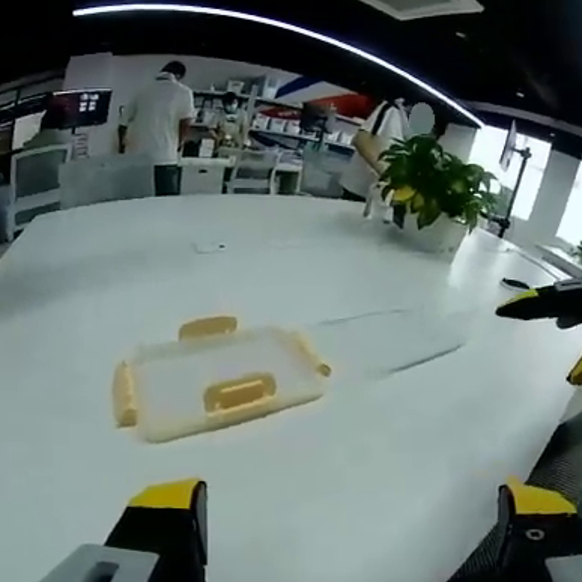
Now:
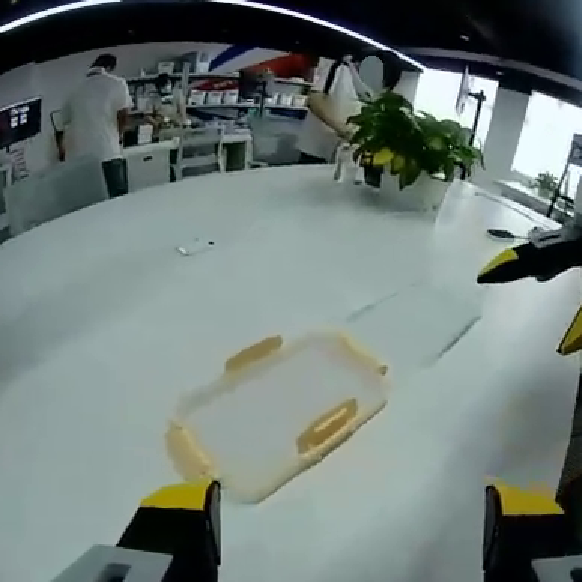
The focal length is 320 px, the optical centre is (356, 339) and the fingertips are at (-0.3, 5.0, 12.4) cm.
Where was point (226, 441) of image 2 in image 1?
[158, 390]
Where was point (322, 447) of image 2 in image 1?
[232, 413]
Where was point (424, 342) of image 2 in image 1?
[382, 357]
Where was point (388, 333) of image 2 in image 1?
[350, 343]
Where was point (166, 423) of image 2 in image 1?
[120, 365]
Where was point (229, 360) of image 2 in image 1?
[183, 326]
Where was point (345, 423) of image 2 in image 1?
[260, 396]
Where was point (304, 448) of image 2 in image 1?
[211, 407]
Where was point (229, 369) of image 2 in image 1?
[183, 334]
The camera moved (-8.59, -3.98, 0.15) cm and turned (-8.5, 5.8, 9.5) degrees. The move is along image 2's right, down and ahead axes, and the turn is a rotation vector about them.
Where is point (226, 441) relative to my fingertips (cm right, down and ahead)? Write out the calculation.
Match in image 1: (158, 390)
Lens distortion: too large to triangulate
Depth by eye ≈ 22.4 cm
Right of the camera ≈ -10.1 cm
Down from the camera ≈ 7.9 cm
Offset = (right, down, depth) - fingertips = (-10.1, 7.9, 22.4) - (-0.3, 5.0, 12.4) = (-9.8, 2.9, 10.0) cm
If I closed now, would that point be between the fingertips? no
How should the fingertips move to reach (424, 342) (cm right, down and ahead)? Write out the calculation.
Match in image 1: (382, 357)
Lens distortion: small
With the camera's turn undone = (382, 357) rotated by (8.5, -5.8, -9.5) degrees = (348, 308)
Disparity in x = 348 - 424 = -76 px
Pixels from centre = 348 - 356 = -8 px
Depth = (focal length · move right - pixels from centre · move ahead) / disparity = (320 · (-8.59) - (-8) · 0.15) / (-76) = (-2748.8 - (-1.2)) / (-76) = -2747.6 / (-76) = 36.2 cm
Right of the camera ≈ 7.9 cm
Down from the camera ≈ 0.3 cm
Offset = (right, down, depth) - fingertips = (7.9, 0.3, 36.2) - (-0.3, 5.0, 12.4) = (8.2, -4.7, 23.8) cm
If I closed now, would that point be between the fingertips? no
